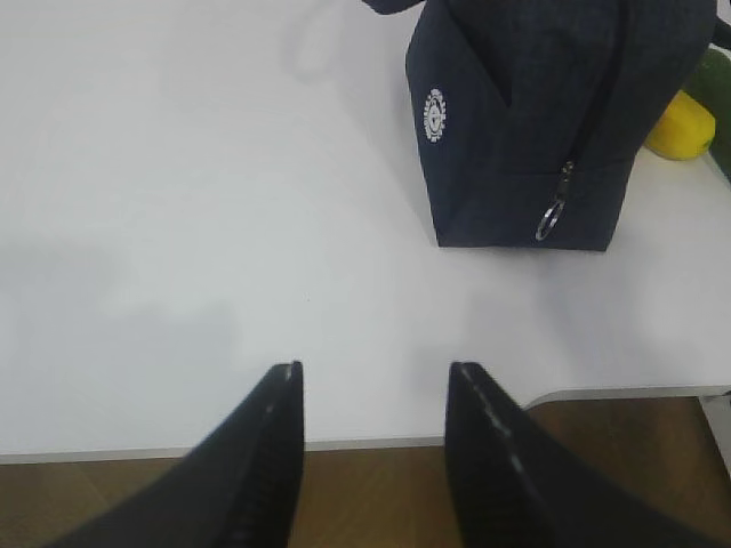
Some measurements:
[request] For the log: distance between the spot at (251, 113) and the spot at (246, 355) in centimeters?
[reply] roughly 22.1 cm
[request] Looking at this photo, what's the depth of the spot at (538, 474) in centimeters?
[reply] roughly 7.7 cm
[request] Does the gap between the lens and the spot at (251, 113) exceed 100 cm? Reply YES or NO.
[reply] NO
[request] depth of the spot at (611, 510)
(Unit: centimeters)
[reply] roughly 6.8 cm
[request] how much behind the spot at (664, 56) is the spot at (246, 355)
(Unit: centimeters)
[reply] roughly 5.3 cm
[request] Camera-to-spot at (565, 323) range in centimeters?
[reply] roughly 38.9 cm
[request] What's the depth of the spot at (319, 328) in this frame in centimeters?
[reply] roughly 37.2 cm
